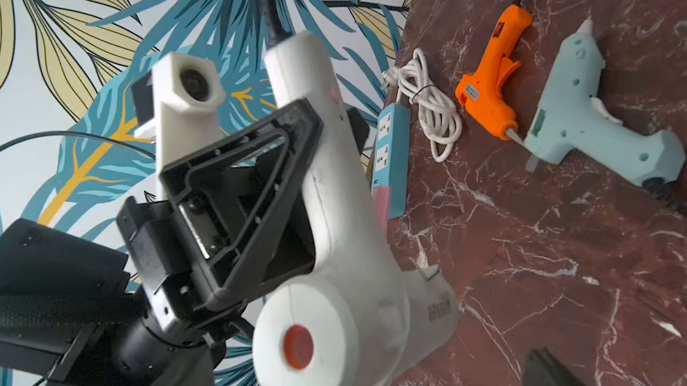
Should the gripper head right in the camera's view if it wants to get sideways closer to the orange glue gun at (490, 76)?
yes

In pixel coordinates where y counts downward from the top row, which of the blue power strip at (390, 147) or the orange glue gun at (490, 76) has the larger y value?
the blue power strip

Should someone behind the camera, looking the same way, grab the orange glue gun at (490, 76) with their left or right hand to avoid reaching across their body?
right

